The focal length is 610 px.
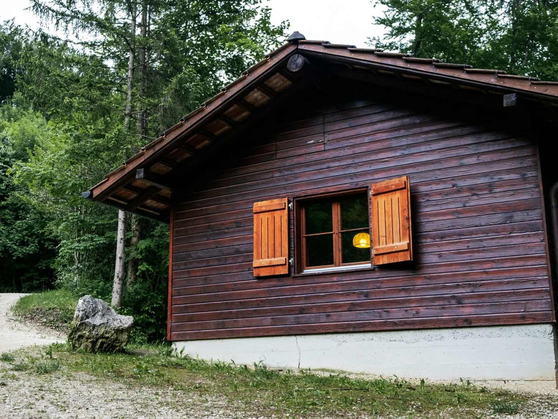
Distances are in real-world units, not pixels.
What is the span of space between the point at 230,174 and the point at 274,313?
2.63 meters

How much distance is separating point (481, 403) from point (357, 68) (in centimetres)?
532

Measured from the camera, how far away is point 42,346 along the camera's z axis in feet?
32.8

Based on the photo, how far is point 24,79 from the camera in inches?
646

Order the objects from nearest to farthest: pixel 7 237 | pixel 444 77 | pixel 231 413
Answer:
pixel 231 413
pixel 444 77
pixel 7 237

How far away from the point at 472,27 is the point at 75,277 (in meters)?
16.2

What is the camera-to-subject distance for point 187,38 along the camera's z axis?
19013 mm

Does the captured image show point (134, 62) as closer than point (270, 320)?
No

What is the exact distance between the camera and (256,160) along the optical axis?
10670 millimetres

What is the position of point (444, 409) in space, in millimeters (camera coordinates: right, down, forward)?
(1726, 2087, 6428)

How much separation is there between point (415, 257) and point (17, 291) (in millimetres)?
26087

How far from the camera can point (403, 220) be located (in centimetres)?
895

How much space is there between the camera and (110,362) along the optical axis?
8.77 metres

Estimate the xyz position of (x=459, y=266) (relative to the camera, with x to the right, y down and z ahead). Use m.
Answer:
(2.52, 0.80, 8.63)

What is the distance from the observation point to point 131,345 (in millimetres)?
13057

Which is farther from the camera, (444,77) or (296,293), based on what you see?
(296,293)

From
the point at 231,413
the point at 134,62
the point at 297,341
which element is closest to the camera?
the point at 231,413

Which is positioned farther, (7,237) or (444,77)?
(7,237)

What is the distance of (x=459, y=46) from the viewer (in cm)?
2168

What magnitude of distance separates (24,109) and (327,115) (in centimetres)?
4014

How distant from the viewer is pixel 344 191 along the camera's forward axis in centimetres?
970

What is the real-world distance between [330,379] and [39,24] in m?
13.1

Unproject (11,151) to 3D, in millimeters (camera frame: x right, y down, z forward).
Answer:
(-14170, -3073, 31602)
